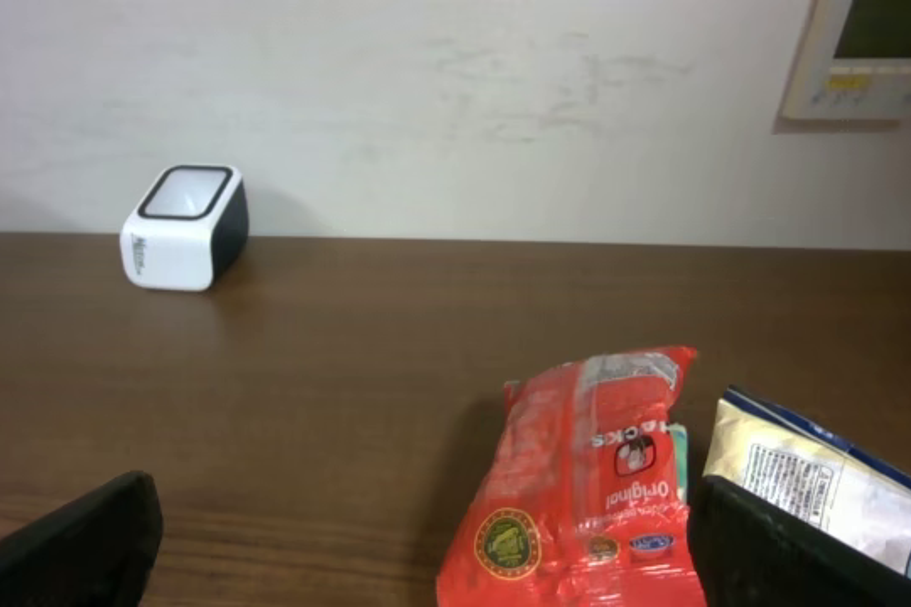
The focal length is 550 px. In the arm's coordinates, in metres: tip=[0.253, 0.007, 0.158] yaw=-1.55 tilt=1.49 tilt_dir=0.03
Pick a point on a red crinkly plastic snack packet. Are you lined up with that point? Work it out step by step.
Red crinkly plastic snack packet: at (571, 533)
Where the gripper would land if lowered straight down: below the image
Offset right in the image: about 0.054 m
Offset up in the image: about 0.071 m
Image right, in the arm's axes = (cos(yaw), sin(yaw)) = (cos(-1.55), sin(-1.55)) = (0.021, -1.000)
Image up, in the arm's axes = (-sin(yaw), cos(yaw)) = (1.000, 0.021)
Move = offset right * image right + offset up * image up = 0.054 * (0.021, -1.000) + 0.071 * (1.000, 0.021) = (0.072, -0.053) m
Goal = tip + move = (0.253, 0.007) + (0.072, -0.053) = (0.325, -0.046) m
Distance to move = sqrt(0.072^2 + (-0.053)^2) = 0.089 m
Lined up (within 0.02 m)? 0.089 >= 0.02, so no
